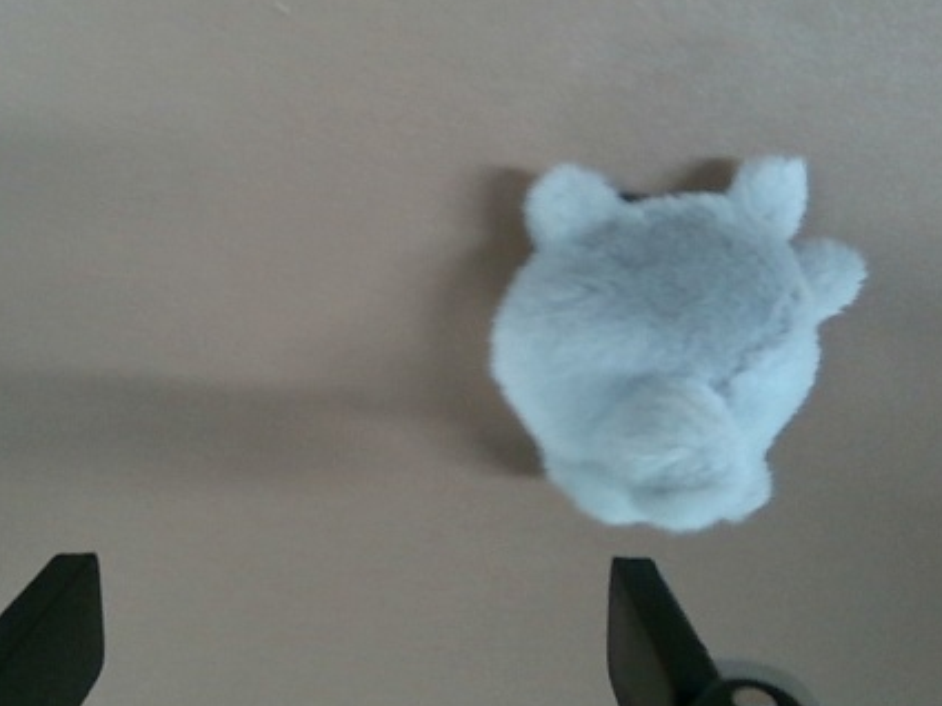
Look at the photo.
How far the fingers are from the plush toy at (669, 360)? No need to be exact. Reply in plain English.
My estimate: 9 cm.
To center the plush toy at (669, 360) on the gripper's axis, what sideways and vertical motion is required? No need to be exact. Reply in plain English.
Move 7 cm right and 4 cm up.
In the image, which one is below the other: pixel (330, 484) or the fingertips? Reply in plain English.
In the image, the fingertips are below pixel (330, 484).
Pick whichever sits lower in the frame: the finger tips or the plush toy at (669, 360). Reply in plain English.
The finger tips are lower in the frame.
